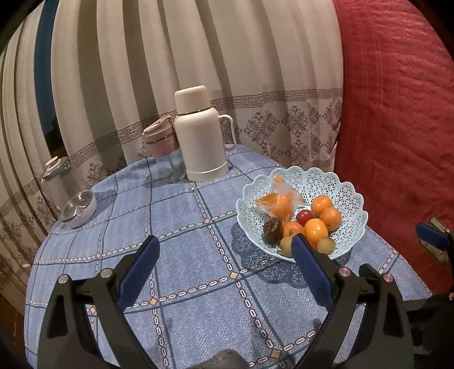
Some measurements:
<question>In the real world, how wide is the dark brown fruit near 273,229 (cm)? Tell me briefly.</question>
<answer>My estimate is 2.7 cm.</answer>
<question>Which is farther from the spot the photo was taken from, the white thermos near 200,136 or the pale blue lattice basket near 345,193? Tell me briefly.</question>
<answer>I'd go with the white thermos.</answer>
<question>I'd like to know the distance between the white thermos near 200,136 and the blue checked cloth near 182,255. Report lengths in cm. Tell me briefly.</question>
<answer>I'd say 27.6 cm.</answer>
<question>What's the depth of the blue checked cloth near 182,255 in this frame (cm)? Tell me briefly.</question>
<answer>Close to 27.1 cm.</answer>
